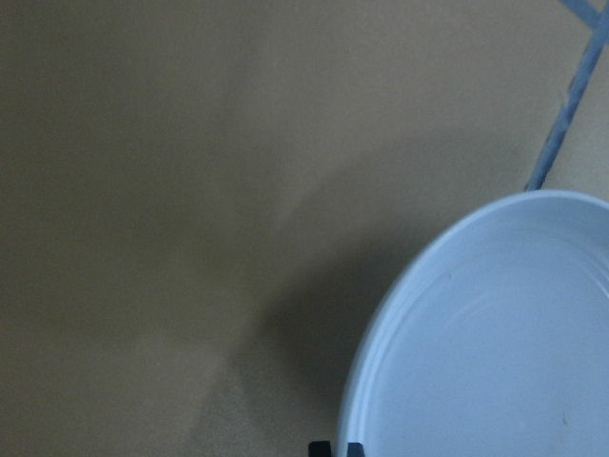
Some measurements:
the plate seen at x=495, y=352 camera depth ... 0.20 meters
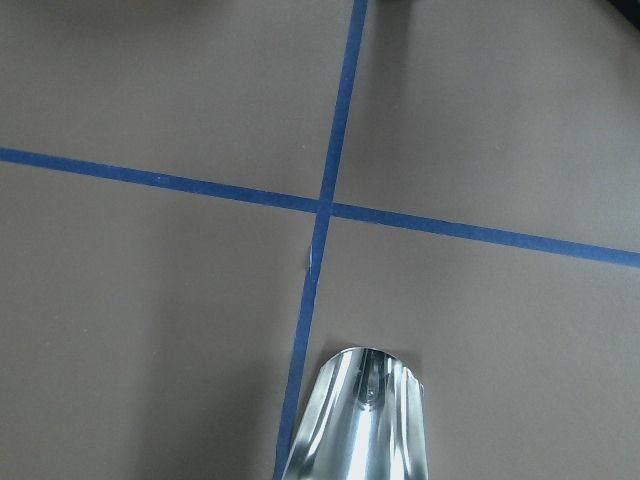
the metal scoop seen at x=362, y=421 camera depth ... 0.32 meters
